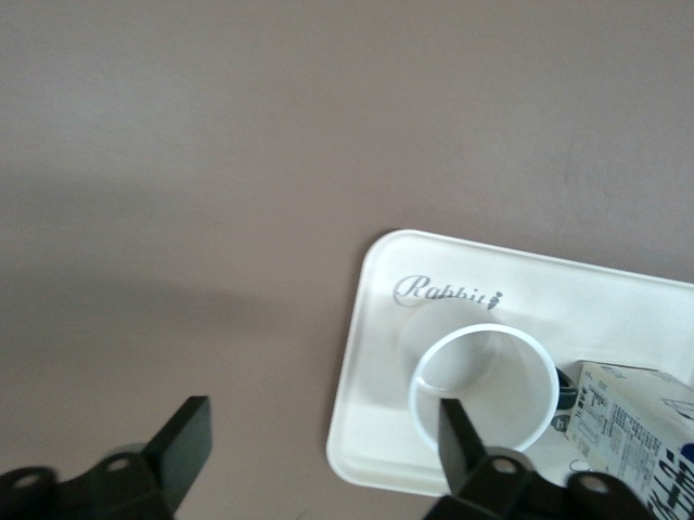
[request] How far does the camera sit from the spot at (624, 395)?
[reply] It's about 11.7 inches away.
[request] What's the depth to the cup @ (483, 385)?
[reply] The cup @ (483, 385) sits about 13.4 inches away.
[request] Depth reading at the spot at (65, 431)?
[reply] 13.8 inches.
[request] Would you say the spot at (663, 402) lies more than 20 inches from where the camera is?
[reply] no
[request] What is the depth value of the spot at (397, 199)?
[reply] It's 12.7 inches away.
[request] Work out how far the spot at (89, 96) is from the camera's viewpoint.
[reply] Depth: 12.0 inches.
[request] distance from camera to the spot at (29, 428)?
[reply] The camera is 13.7 inches from the spot at (29, 428).
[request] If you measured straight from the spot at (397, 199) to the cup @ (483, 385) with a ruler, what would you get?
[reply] 6.5 inches or so.
